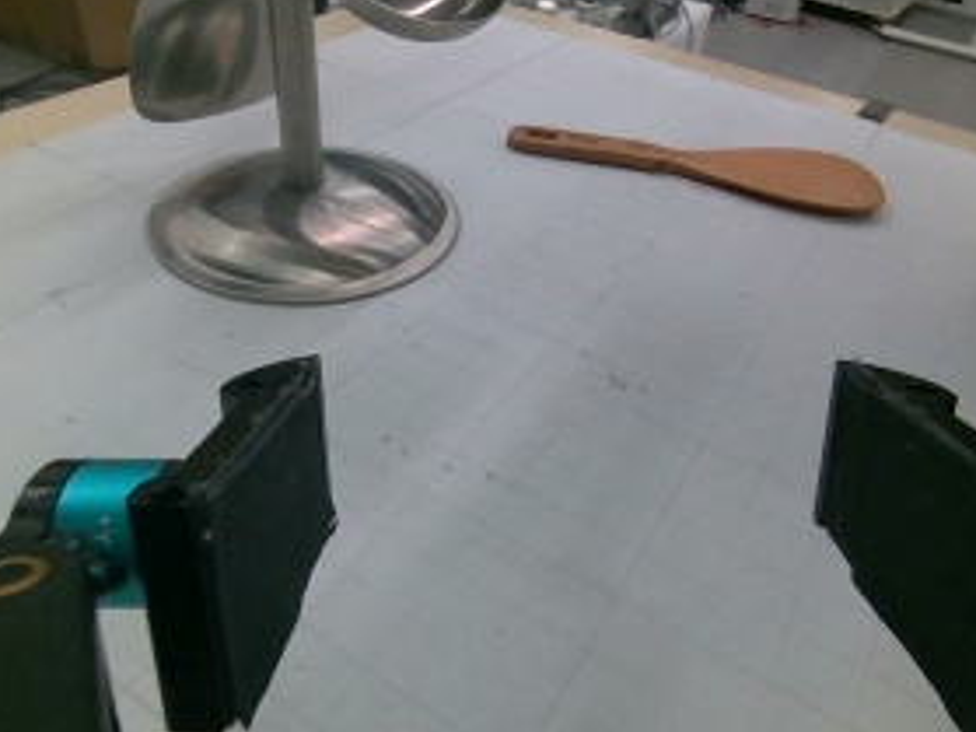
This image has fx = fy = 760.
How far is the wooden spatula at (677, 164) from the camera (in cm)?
44.4
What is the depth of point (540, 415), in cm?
28.5
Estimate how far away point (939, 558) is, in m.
0.08
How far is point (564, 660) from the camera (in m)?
0.21
